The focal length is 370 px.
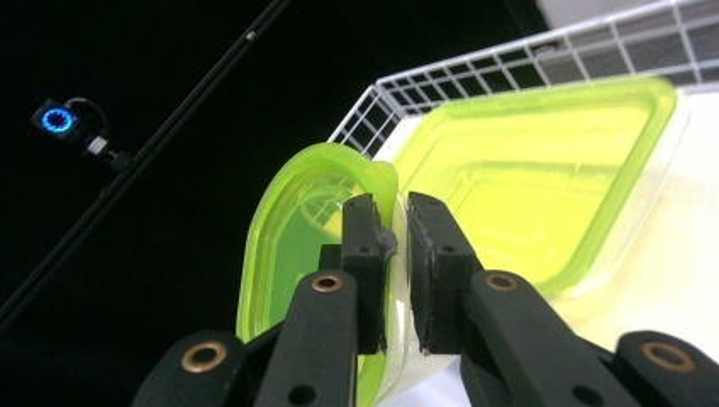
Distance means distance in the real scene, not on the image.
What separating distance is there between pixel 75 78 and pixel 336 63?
2.477 feet

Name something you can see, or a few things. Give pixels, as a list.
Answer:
- box (541, 170)
- lid (289, 255)

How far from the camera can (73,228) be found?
37.26 inches

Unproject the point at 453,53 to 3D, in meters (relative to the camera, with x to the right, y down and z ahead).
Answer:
(0.370, -0.584, 1.435)

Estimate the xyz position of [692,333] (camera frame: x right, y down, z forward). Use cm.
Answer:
(11.7, 4.6, 12.9)

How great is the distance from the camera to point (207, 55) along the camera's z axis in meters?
1.073

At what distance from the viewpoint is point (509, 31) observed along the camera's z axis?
1272mm

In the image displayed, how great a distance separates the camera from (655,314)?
0.139 meters

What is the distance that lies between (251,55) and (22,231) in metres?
0.760

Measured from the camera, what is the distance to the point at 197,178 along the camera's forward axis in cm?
110.6

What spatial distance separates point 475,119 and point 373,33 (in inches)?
49.03

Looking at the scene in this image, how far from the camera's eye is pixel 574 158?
161 millimetres

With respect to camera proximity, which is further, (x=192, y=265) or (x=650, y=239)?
(x=192, y=265)

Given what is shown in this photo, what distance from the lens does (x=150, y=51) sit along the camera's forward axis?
999 mm

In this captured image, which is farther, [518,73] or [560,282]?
[518,73]

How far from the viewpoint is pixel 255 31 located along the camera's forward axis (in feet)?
3.631

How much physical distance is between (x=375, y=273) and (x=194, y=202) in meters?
1.149

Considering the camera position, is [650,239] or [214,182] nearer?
[650,239]
